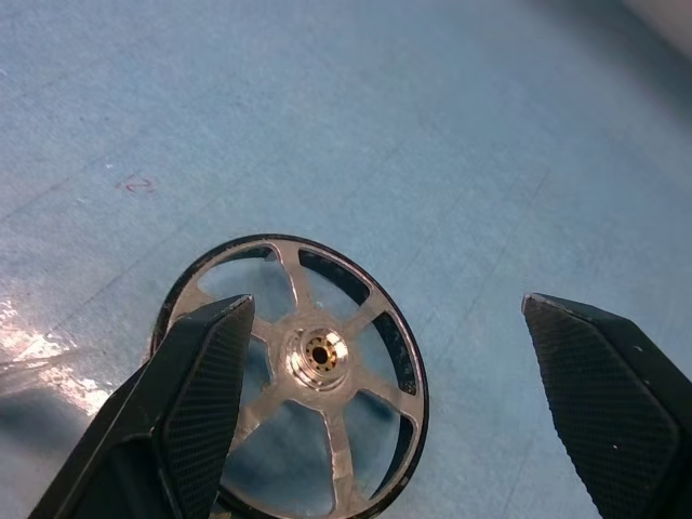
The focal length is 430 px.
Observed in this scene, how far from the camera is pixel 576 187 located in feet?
0.878

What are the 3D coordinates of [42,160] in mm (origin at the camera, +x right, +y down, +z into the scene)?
(-107, -36, 152)

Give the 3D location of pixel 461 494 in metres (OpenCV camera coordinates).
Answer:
(0.044, 0.085, 0.154)

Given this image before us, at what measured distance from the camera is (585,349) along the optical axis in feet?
0.257

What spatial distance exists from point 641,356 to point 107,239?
0.154m

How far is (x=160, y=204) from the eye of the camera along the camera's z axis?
16.1cm

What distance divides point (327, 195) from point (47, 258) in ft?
0.356

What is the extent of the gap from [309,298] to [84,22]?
15.9 cm

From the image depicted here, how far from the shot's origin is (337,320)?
0.143m

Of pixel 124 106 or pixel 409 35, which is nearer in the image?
pixel 124 106

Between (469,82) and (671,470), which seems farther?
(469,82)

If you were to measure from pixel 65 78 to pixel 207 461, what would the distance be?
0.552 ft

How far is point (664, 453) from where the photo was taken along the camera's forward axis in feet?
0.199

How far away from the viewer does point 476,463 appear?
0.161 meters

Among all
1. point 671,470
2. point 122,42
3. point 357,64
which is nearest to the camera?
point 671,470

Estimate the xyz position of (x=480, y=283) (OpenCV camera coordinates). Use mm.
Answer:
(66, 11, 203)

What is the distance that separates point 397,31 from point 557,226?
156mm

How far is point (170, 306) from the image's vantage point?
131 mm

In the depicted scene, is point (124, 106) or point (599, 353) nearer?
point (599, 353)

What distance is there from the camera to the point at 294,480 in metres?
0.130

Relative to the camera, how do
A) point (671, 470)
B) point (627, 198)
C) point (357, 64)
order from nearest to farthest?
1. point (671, 470)
2. point (357, 64)
3. point (627, 198)

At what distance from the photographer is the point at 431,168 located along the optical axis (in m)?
0.227

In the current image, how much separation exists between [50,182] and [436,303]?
6.15 inches
